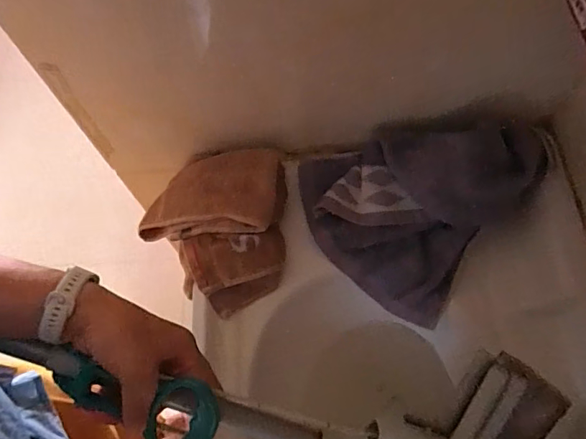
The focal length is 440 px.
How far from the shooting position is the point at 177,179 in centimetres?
57.3

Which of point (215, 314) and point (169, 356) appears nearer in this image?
point (169, 356)

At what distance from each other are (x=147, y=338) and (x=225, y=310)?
0.575 ft

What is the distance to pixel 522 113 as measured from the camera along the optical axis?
0.497 metres

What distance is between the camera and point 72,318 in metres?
0.339

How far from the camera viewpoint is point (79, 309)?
1.120 feet

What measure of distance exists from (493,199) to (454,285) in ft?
0.378

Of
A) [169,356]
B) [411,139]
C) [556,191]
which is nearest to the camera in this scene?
[169,356]

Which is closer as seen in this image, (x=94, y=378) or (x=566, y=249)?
(x=94, y=378)

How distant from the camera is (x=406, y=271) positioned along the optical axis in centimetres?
55.5

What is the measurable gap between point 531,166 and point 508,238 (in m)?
0.086

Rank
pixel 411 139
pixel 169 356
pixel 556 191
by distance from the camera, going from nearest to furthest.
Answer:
pixel 169 356 < pixel 556 191 < pixel 411 139

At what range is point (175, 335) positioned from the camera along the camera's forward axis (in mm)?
373

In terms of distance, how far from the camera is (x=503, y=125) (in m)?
0.504

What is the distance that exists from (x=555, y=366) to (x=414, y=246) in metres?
0.201

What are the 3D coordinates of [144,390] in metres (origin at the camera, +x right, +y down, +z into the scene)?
(-0.118, 0.136, 0.352)

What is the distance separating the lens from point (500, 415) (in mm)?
370

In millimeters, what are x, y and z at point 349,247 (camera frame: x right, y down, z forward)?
(72, 35, 565)

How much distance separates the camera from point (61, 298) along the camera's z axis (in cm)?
33.6

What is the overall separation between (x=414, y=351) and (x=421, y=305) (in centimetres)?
8.0

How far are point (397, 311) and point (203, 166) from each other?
0.311 metres

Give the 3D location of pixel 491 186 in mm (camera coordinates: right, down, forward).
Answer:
(230, -39, 512)
